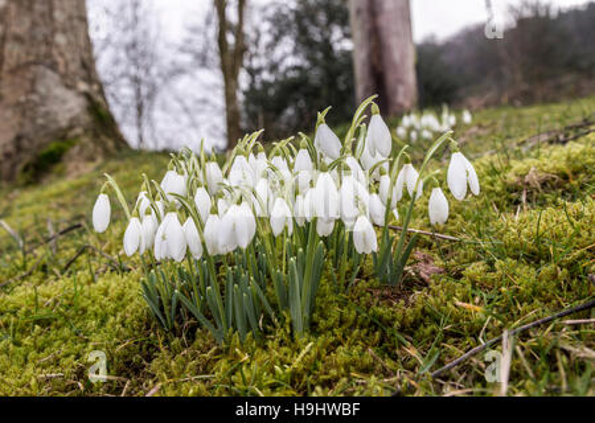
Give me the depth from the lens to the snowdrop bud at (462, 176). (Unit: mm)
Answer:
It's 272 millimeters away.
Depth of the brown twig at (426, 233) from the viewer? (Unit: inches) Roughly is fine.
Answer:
Depth: 12 inches.
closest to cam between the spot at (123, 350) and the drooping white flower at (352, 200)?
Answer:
The drooping white flower at (352, 200) is nearer.
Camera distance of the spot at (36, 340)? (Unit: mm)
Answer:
Around 317 millimeters.
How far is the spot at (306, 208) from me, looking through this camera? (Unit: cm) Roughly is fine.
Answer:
Maybe 26 centimeters.
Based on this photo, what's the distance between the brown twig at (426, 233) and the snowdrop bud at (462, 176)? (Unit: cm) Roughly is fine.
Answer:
Somewhere around 5 centimeters.
